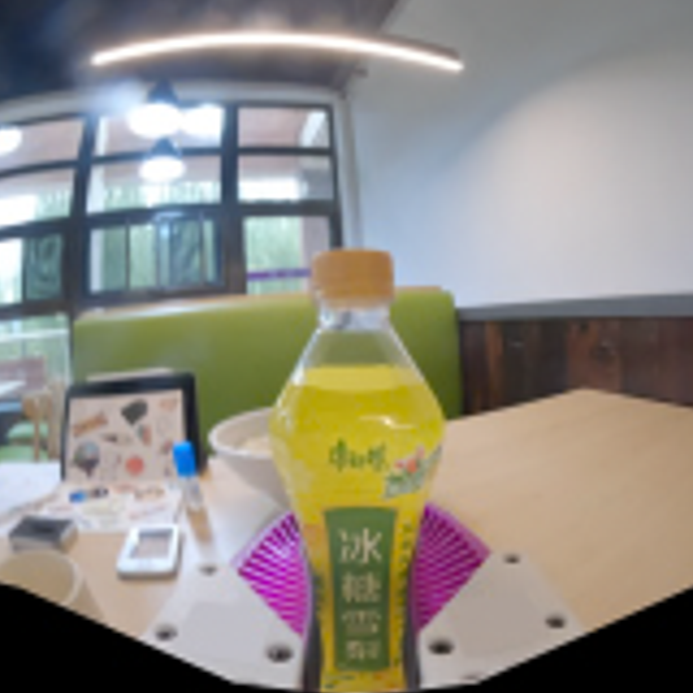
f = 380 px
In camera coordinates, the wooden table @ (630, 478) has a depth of 0.343 m.
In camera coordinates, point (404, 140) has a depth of 2.109 m.
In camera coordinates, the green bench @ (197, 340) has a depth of 1.113 m.
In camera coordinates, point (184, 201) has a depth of 2.809 m.
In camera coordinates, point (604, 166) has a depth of 0.874 m.
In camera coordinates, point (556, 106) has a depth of 0.983 m.
